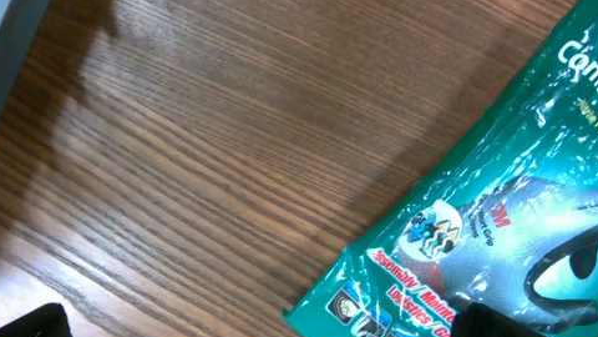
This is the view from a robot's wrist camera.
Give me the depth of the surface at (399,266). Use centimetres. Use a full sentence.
From where the picture was taken, the surface at (399,266) is about 20.4 cm away.
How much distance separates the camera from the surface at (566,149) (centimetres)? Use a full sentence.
In this image, the depth of the surface at (566,149) is roughly 20.1 cm.
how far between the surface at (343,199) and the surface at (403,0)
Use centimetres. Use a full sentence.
Measured in 3D, the distance from the surface at (343,199) to the surface at (403,0) is 10.2 cm.
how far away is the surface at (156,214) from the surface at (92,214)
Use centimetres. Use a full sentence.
The vector from the surface at (92,214) to the surface at (156,214) has a length of 3.4 cm.
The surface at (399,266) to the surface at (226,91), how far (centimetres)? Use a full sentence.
Measured point to point, the surface at (399,266) and the surface at (226,91) are 12.3 cm apart.
